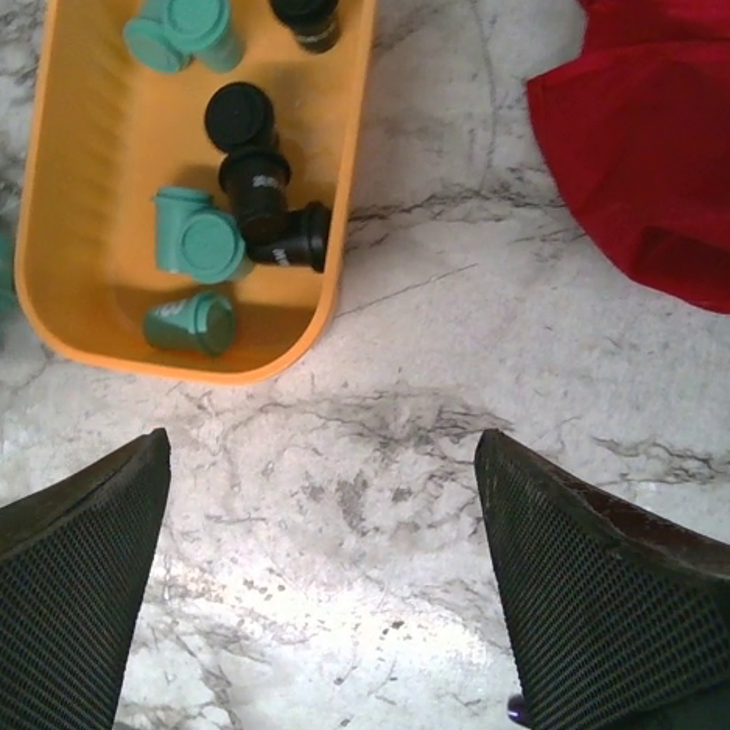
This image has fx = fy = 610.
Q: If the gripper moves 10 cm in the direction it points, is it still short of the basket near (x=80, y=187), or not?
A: Yes
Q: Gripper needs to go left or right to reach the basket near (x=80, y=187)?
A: left
